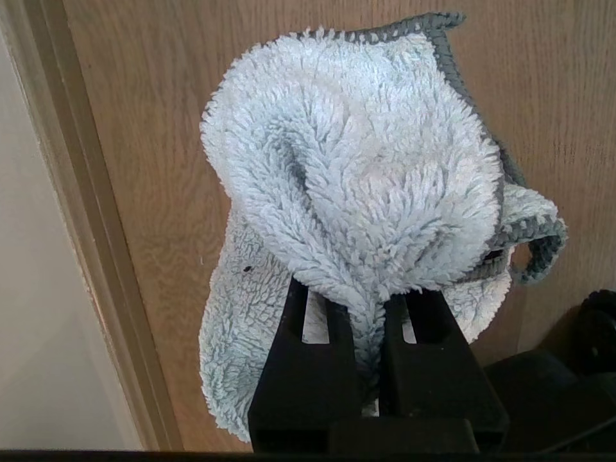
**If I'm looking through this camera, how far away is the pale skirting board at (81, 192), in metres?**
0.432 m

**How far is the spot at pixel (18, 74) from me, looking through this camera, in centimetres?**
36.1 cm

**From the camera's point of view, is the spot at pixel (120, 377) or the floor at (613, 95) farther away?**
The spot at pixel (120, 377)

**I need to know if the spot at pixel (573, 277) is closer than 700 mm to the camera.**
Yes

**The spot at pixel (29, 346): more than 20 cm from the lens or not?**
Yes

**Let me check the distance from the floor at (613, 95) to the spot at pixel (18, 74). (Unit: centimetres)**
55.9 cm

